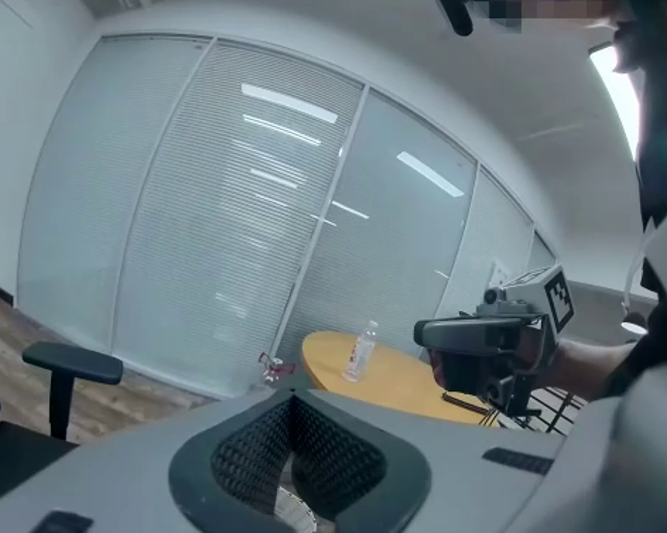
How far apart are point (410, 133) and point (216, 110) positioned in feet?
4.30

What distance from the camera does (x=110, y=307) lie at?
899 millimetres

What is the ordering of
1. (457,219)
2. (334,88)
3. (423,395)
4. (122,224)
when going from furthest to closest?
(457,219) → (334,88) → (122,224) → (423,395)

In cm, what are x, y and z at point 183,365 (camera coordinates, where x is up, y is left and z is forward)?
(-65.7, 97.6, 109.3)

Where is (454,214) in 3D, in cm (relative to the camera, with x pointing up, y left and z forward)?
(40.4, -93.1, 157.9)

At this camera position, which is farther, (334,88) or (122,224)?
(334,88)

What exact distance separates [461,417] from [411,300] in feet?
2.95

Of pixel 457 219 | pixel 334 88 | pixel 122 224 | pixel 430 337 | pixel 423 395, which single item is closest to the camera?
pixel 430 337

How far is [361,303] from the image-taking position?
4.615 feet

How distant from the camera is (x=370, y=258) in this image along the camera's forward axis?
140.2 centimetres

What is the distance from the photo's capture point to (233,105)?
1.08 metres

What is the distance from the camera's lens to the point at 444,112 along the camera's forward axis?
149.0 cm

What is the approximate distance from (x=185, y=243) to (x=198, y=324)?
51.0cm

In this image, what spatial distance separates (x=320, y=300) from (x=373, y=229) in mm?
570

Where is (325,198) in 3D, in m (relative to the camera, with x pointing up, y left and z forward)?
(0.420, 0.040, 1.304)

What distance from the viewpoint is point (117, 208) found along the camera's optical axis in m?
0.89

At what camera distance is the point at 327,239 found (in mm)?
1311

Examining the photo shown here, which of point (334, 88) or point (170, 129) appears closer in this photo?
point (170, 129)

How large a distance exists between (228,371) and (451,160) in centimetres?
224.8

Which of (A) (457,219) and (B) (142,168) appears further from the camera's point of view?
(A) (457,219)

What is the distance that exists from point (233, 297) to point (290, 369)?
551 mm

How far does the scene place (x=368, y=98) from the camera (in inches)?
52.16

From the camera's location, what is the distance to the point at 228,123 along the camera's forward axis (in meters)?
1.08
